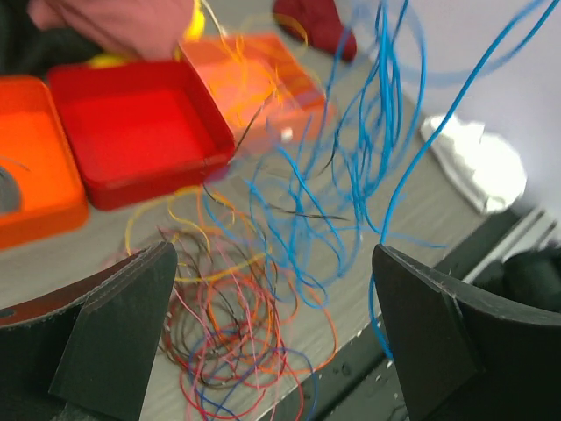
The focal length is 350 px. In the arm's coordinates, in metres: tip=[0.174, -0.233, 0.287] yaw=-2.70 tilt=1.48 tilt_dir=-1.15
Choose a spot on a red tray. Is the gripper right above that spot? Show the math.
Red tray: pixel (149, 133)
Spot straight below the gripper: (200, 367)
Error right in the image ~ -0.112 m
Error up in the image ~ 0.297 m
Image right, in the arm's axes = (cos(yaw), sin(yaw)) = (cos(-2.70), sin(-2.70)) = (-0.904, -0.427)
Image up, in the arm's axes = (-sin(yaw), cos(yaw)) = (0.427, -0.904)
Move = error right * image right + error up * image up = -0.112 * (-0.904, -0.427) + 0.297 * (0.427, -0.904) = (0.228, -0.221) m
Goal = tip + move = (0.174, -0.233) + (0.228, -0.221) = (0.402, -0.454) m
Length of the move = sqrt(0.228**2 + (-0.221)**2) = 0.318 m
Lined up (within 0.02 m)? 0.318 >= 0.02, so no
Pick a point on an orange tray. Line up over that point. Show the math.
Orange tray: pixel (53, 210)
Spot straight below the gripper: (200, 367)
Error right in the image ~ -0.170 m
Error up in the image ~ 0.128 m
Image right, in the arm's axes = (cos(yaw), sin(yaw)) = (cos(-2.70), sin(-2.70)) = (-0.904, -0.427)
Image up, in the arm's axes = (-sin(yaw), cos(yaw)) = (0.427, -0.904)
Move = error right * image right + error up * image up = -0.170 * (-0.904, -0.427) + 0.128 * (0.427, -0.904) = (0.208, -0.043) m
Goal = tip + move = (0.174, -0.233) + (0.208, -0.043) = (0.382, -0.276) m
Length of the move = sqrt(0.208**2 + (-0.043)**2) = 0.212 m
Already lined up (within 0.02 m)? 0.212 >= 0.02, so no
